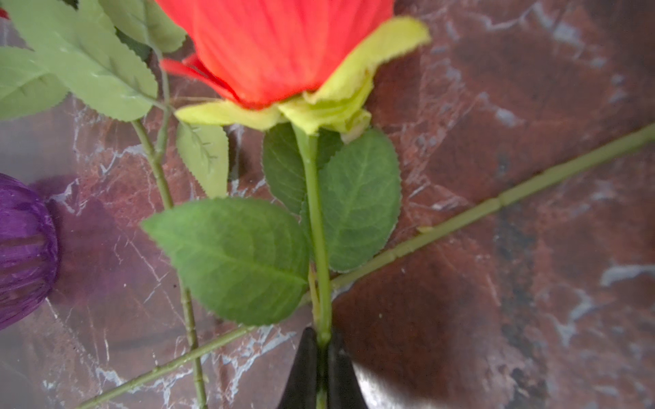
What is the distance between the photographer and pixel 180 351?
12.9 cm

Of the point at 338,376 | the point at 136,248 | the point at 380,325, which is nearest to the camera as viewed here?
the point at 338,376

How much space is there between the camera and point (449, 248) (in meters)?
0.081

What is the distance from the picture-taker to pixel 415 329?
86 millimetres

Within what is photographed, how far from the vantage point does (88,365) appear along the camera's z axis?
0.162 meters

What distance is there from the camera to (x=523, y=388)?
0.076 meters

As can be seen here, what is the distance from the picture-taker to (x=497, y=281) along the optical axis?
77mm

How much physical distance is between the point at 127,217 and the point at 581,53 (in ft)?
0.696

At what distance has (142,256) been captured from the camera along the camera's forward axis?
137 millimetres

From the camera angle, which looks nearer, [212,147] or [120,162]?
[212,147]

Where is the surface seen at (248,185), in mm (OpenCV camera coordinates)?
(-33, -9, 109)

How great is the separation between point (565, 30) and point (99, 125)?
0.738 ft

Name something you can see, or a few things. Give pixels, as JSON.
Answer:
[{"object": "red rose", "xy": [276, 46]}]

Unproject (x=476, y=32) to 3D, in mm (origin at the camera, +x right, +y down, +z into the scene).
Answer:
(52, -54, 76)

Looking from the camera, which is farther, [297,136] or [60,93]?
[60,93]

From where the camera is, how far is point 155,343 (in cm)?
13.7

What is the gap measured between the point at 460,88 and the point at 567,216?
5.0 centimetres

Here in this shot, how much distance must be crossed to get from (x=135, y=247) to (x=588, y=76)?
211mm
